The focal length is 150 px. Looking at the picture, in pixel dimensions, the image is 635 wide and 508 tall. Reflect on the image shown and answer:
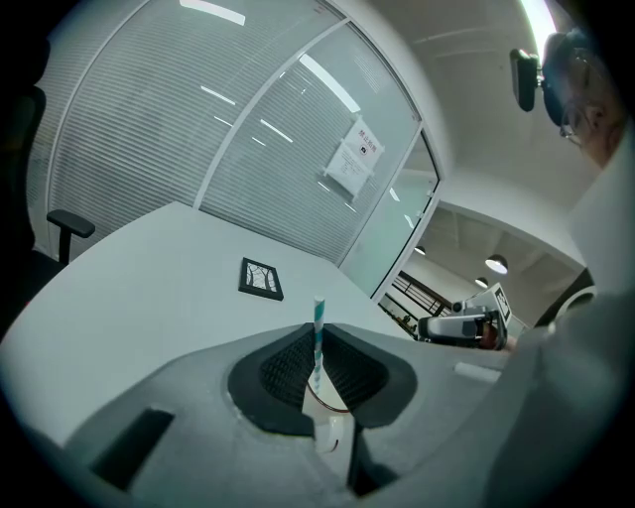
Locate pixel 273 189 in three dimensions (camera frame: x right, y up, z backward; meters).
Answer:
(-0.245, 0.349, -0.767)

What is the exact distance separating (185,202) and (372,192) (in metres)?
1.23

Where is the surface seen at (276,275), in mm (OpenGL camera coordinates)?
(-130, -72, -453)

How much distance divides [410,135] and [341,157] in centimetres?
83.4

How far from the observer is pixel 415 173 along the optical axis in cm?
131.8

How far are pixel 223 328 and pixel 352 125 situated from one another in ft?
3.81

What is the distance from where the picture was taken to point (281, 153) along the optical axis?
0.70 metres

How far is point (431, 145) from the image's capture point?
1.17 metres

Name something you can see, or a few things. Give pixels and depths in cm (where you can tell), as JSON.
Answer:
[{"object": "notice", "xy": [354, 160], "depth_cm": 88.4}, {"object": "striped straw", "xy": [318, 310]}]

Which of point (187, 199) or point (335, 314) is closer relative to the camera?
point (335, 314)

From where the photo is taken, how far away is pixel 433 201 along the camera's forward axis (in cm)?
161.4

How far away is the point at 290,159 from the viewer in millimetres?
731

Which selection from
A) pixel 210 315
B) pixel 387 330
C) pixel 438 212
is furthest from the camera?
pixel 438 212

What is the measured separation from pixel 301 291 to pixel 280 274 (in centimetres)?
9.6

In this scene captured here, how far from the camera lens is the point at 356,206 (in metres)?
1.09

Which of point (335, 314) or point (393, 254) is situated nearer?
point (335, 314)

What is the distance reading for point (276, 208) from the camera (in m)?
0.82

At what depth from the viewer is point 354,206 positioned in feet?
3.55
